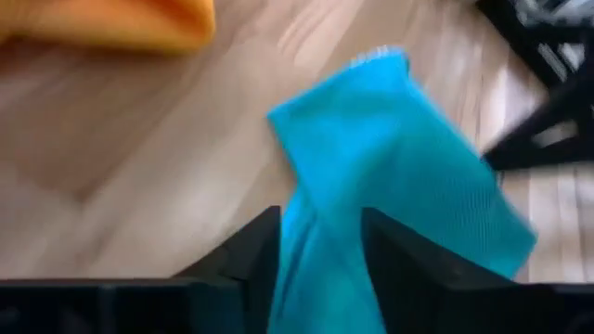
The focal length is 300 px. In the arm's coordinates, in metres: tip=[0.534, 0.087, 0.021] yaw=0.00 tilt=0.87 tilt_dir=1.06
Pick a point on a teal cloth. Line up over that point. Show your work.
Teal cloth: at (324, 269)
Going straight down, the gripper lands at: (288, 234)
Offset right in the image ≈ 0.018 m
Offset up in the image ≈ -0.014 m
Image right, in the arm's axes = (cos(yaw), sin(yaw)) = (cos(0.00), sin(0.00)) = (1.000, 0.000)
Image up, in the arm's axes = (-sin(yaw), cos(yaw)) = (0.000, 1.000)
Move = offset right · image right + offset up · image up = 0.018 · (1.000, 0.000) + (-0.014) · (0.000, 1.000) = (0.018, -0.014) m
Goal = tip + move = (0.534, 0.087) + (0.018, -0.014) = (0.552, 0.073) m
Distance to move = √(0.018² + (-0.014)²) = 0.023 m
Lined up before the move (within 0.02 m)? 0.023 ≥ 0.02, so no
